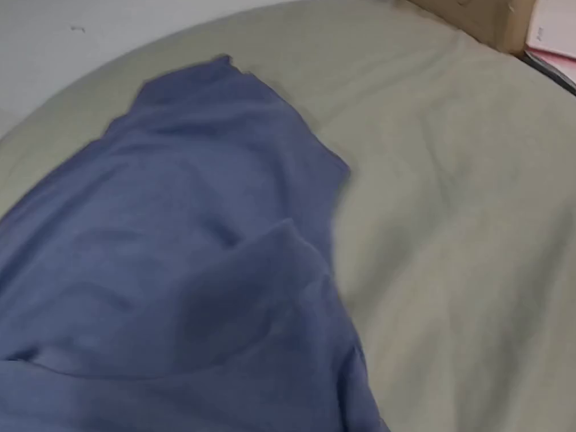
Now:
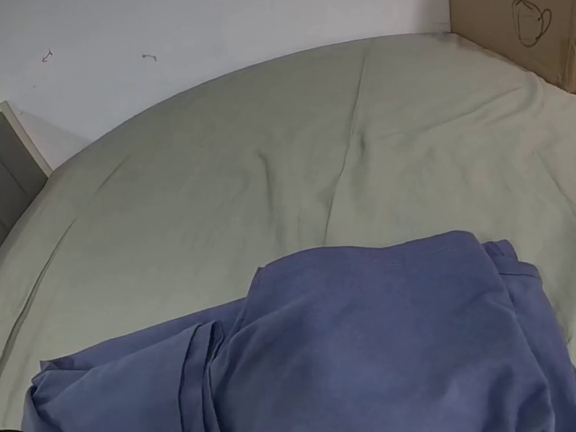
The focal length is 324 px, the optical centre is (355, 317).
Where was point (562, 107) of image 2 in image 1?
[479, 65]
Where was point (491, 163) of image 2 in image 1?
[351, 125]
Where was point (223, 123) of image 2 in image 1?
[123, 96]
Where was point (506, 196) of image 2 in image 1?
[351, 162]
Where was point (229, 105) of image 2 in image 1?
[138, 75]
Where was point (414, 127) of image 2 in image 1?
[285, 90]
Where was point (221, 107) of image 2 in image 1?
[131, 77]
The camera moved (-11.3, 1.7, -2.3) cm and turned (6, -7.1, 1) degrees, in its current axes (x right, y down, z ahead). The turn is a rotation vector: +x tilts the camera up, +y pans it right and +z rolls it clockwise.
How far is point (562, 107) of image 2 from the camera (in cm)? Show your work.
Same point in image 1: (479, 65)
Lens distortion: too large to triangulate
Estimated depth ~ 36.3 cm
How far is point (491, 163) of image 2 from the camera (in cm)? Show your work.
Same point in image 1: (351, 125)
Lens distortion: too large to triangulate
Estimated depth ~ 29.2 cm
